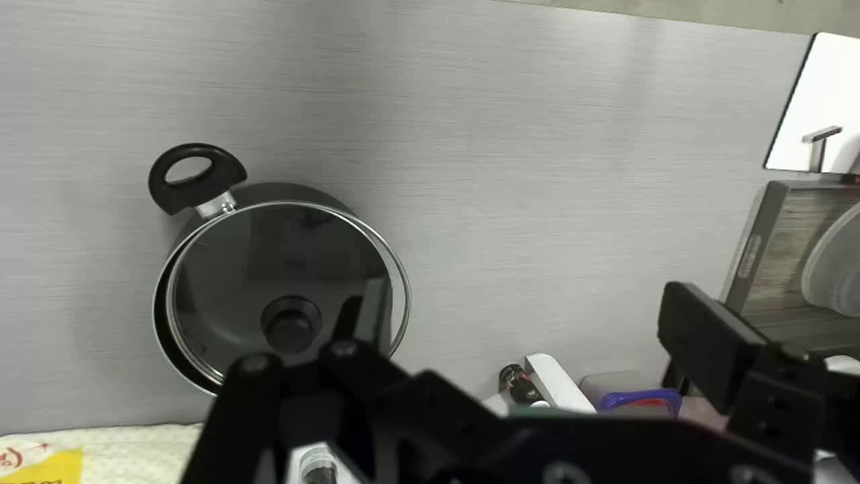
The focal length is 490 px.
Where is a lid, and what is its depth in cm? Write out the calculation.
Pixel: (279, 300)
Endpoints: (167, 304), (386, 268)
Size in the image = sqrt((386 - 167)^2 + (304 - 268)^2) = 222 px
Real size: about 22.6 cm
Distance = focal length * real size / size in the image = 490 * 22.6 / 222 = 49.9 cm
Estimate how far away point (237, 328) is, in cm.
61.4
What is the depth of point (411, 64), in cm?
56.1
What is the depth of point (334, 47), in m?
0.530
